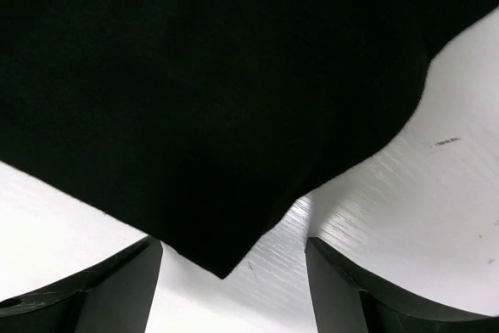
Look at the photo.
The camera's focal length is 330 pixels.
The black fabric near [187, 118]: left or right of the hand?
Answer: Left
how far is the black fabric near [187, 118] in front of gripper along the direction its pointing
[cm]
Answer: 1.6 centimetres
